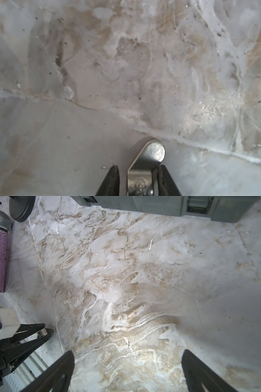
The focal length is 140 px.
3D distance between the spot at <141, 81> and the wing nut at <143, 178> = 2.3 inches
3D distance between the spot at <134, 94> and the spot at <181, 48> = 1.6 inches
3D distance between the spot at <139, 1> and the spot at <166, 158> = 3.9 inches
